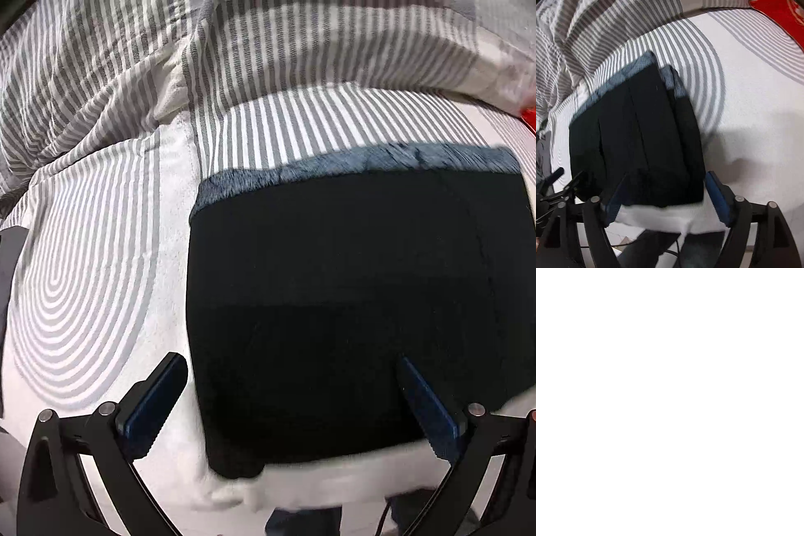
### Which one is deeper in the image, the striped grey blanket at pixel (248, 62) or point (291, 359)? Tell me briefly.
Looks like the striped grey blanket at pixel (248, 62).

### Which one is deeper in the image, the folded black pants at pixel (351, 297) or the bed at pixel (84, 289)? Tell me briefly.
Looks like the bed.

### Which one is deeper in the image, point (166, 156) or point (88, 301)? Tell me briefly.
Looks like point (166, 156).

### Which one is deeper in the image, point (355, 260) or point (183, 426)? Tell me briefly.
Looks like point (183, 426).

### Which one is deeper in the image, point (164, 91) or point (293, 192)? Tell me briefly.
Looks like point (164, 91).

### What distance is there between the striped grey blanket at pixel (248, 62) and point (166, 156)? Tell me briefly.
roughly 15.6 centimeters

